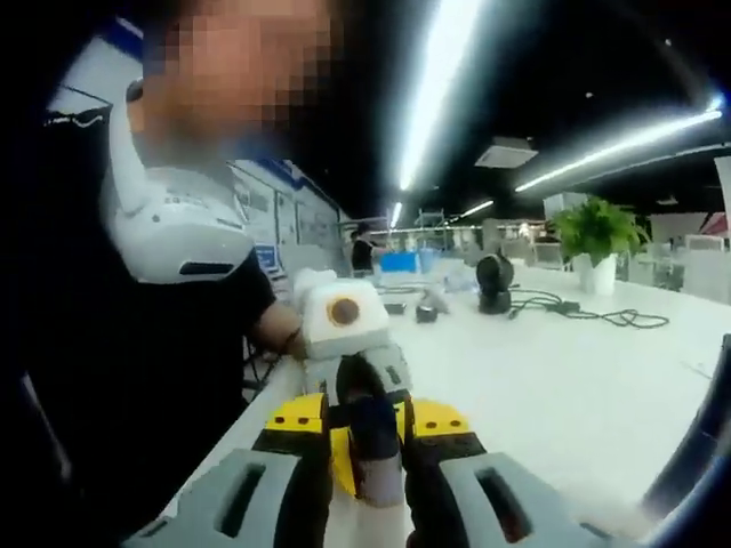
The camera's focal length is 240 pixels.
What's the range from the camera to the surface at (474, 275) (centimeters)? A rough figure will do. Answer: It's roughly 81 centimeters from the lens.
Is the surface at (451, 316) more remote from the camera than the surface at (292, 193)? (yes/no) Answer: no
I want to know how far the surface at (374, 125) is from the camera. Report lengths in centimeters. A rough figure will do. Answer: I'd estimate 285 centimeters.
Estimate the true distance between the surface at (474, 275) and the surface at (374, 125). Report lengths in centimeters. A rough figure will do. Answer: The distance is about 299 centimeters.
Is the surface at (388, 200) nearer the camera than the surface at (297, 231) is? (yes/no) Answer: no
